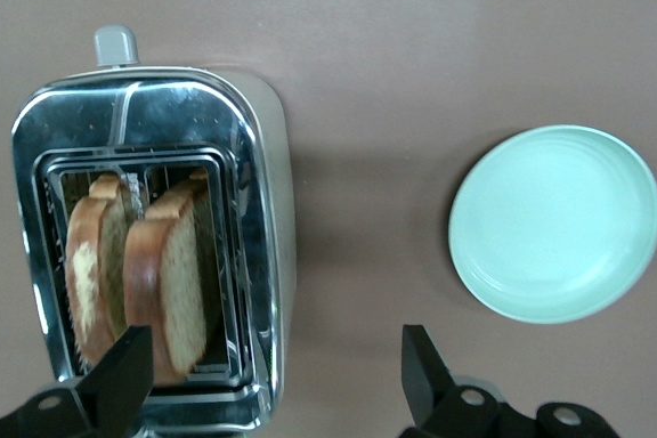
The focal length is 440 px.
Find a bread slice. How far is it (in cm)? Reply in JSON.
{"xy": [169, 273], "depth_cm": 23.3}
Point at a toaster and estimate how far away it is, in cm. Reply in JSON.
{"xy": [148, 124], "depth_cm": 24.7}
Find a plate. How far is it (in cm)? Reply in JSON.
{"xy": [557, 216], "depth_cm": 43.4}
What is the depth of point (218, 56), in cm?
41.7
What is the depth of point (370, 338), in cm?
47.4
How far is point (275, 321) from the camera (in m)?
0.280
